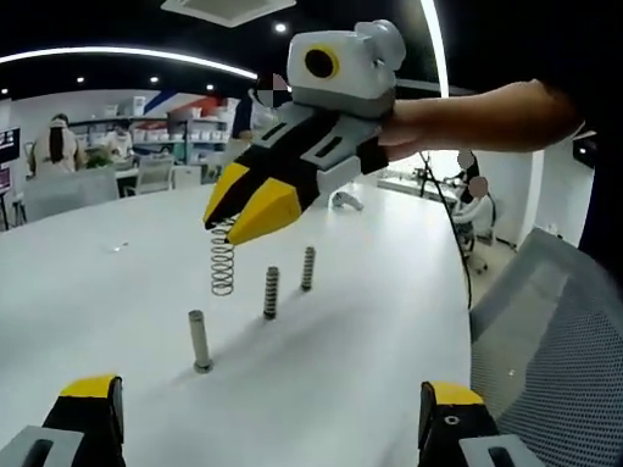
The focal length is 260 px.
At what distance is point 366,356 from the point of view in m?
0.224

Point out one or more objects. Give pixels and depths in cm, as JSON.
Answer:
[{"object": "bare pin", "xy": [200, 342], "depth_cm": 17.0}]

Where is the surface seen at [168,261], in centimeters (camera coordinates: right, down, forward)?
(-22.6, 4.1, 36.5)

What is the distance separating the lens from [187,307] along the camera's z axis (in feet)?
0.852

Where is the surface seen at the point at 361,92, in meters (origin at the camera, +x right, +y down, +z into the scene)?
(0.036, -0.097, 0.155)

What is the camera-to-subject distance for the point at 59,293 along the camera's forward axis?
220 millimetres

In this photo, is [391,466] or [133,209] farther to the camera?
[133,209]

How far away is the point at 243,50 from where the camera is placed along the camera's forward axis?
360.3 centimetres

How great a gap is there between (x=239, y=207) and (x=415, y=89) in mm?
5274

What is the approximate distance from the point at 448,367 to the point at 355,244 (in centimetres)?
35.2

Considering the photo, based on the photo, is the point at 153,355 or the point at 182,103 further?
the point at 182,103

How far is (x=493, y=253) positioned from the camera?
375.8 cm

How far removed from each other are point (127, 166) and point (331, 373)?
135.44 inches

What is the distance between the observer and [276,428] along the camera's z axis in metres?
0.139

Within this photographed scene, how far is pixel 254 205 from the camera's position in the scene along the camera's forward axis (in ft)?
0.470

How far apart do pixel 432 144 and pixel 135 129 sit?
16.611 feet

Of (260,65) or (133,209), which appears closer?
(133,209)

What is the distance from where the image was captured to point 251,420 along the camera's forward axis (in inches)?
5.60
